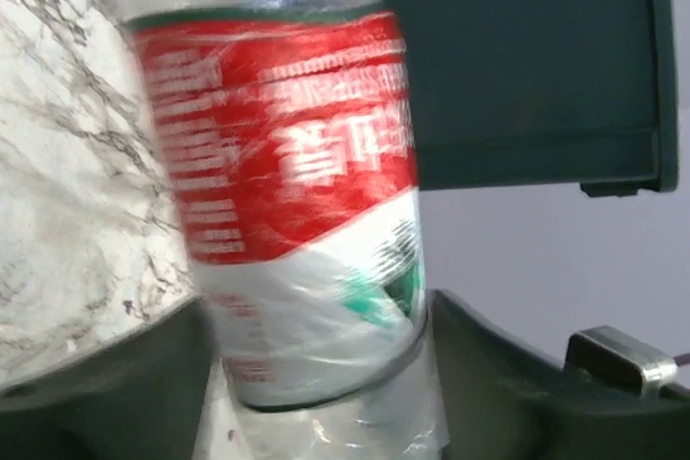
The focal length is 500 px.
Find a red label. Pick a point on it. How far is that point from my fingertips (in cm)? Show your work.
Where the fingertips would meet: at (324, 300), depth ≈ 14.9 cm
Red label: at (282, 117), depth ≈ 9.9 cm
Forward = object depth − fingertip depth = 9.9 − 14.9 = -5.0 cm
Right of the fingertips ≈ -0.6 cm
Down from the fingertips ≈ -4.3 cm
Straight-line distance = √(forward² + right² + down²) = √((-5.0)² + (-0.6)² + (-4.3)²) = 6.6 cm
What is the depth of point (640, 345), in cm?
22.8
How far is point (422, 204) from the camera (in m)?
0.975
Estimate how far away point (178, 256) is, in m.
0.363
